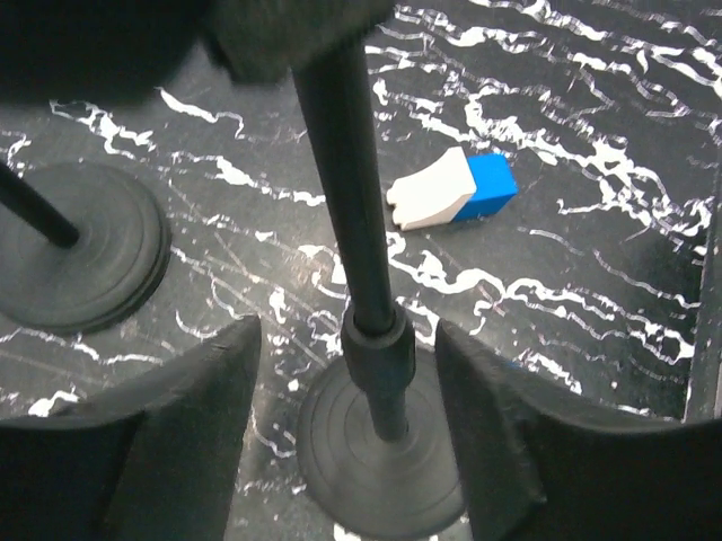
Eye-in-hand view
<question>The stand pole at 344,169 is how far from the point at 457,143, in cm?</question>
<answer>roughly 29.7 cm</answer>
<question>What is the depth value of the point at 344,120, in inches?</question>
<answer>roughly 2.6 in</answer>
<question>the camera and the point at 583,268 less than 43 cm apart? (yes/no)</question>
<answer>yes</answer>
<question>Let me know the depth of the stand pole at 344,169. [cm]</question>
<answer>roughly 7.5 cm</answer>
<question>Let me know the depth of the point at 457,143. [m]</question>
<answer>roughly 0.347 m</answer>
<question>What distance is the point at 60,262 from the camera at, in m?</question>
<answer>roughly 0.266 m</answer>
